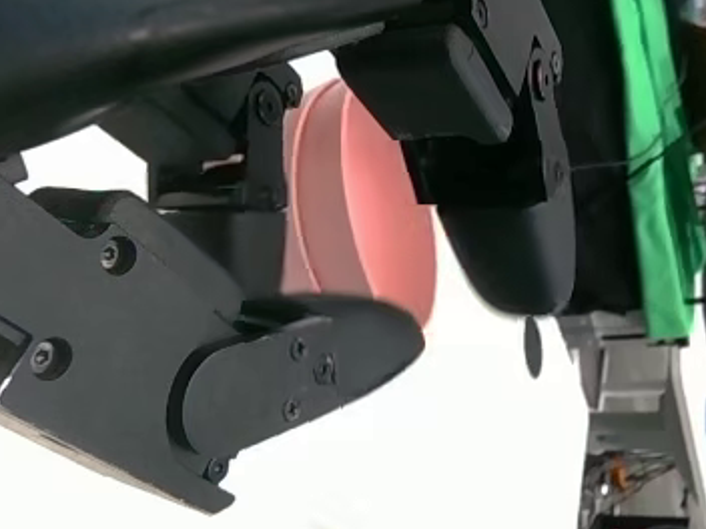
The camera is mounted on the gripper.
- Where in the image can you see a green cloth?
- (638,65)
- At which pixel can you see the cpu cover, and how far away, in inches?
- can't see any cpu cover
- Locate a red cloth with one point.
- red cloth not visible
